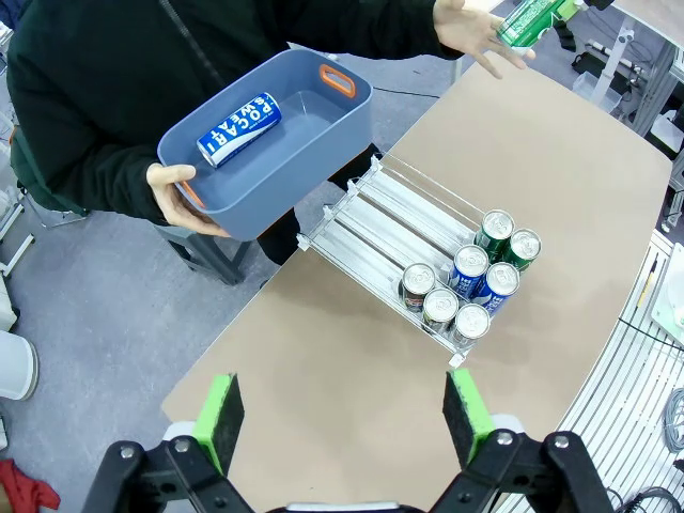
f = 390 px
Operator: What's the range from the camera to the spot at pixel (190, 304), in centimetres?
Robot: 172.1 centimetres
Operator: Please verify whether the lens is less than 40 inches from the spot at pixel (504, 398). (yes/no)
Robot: yes
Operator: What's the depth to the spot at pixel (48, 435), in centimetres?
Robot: 151.3 centimetres
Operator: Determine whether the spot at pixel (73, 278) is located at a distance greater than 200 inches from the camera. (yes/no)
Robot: no
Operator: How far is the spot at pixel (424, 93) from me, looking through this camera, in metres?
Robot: 2.025 metres
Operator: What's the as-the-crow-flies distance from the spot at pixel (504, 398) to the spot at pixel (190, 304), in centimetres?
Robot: 150.9 centimetres
